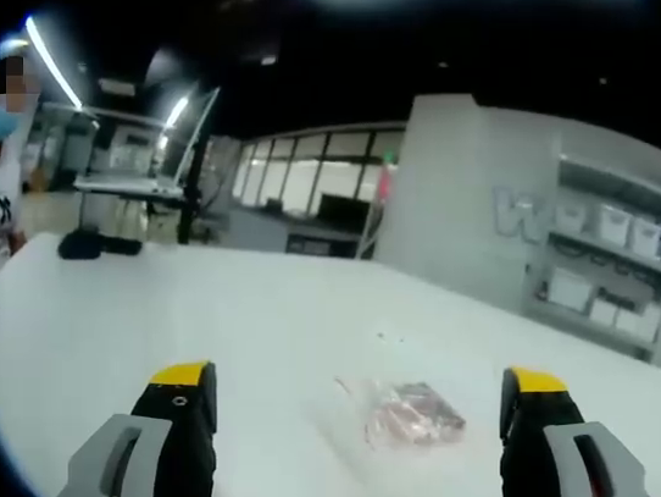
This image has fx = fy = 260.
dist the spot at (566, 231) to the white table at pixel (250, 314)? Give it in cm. approximately 254.8 centimeters
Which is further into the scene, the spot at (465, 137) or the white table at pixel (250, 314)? the spot at (465, 137)
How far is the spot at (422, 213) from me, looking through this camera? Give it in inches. approximately 105.0 inches
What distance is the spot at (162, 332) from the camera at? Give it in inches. approximately 9.0 inches
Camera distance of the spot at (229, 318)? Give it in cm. approximately 31.7 centimeters
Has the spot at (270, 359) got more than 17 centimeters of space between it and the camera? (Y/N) Y
